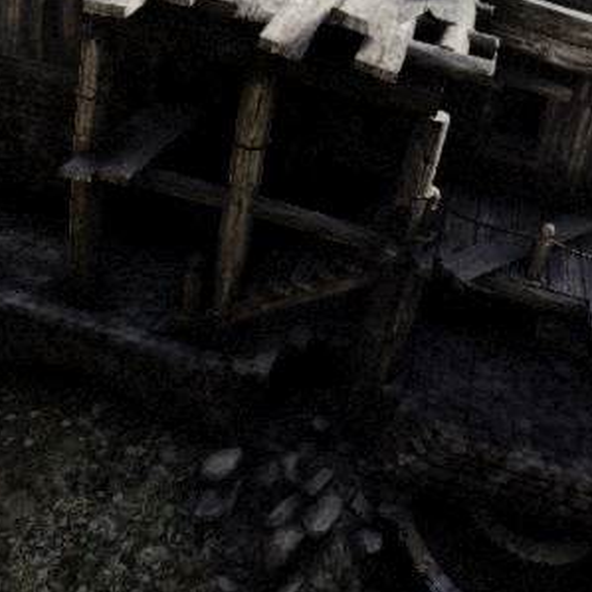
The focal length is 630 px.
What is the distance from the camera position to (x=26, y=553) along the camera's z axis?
31.0ft

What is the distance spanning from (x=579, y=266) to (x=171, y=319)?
6.30 meters

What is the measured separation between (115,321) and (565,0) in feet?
30.8

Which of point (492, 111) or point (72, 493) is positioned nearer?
point (492, 111)

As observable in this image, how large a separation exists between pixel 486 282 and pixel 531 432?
8.61ft

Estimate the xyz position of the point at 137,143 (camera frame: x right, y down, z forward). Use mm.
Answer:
(-2254, -2273, 9328)

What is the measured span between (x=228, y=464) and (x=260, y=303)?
2.34 metres

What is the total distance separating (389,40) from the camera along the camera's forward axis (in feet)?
22.3

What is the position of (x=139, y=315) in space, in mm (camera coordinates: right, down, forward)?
(-2398, 202, 10686)

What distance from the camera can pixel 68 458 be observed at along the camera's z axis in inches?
406

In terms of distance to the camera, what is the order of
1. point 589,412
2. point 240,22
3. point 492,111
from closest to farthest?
point 240,22
point 492,111
point 589,412

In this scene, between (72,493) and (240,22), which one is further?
(72,493)

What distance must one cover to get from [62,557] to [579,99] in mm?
9558

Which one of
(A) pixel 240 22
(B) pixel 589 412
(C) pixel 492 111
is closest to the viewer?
(A) pixel 240 22

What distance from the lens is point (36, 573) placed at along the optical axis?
9.26 m

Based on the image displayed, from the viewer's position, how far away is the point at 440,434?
9.13m

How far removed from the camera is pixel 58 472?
33.3 ft

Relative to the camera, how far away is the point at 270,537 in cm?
924

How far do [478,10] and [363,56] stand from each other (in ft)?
9.19

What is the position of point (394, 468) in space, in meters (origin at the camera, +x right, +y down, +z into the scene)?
(1.50, 2.39, 9.63)

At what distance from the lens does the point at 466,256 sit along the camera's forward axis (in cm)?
833

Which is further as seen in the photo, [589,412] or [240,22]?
[589,412]

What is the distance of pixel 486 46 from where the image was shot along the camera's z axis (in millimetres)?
7327
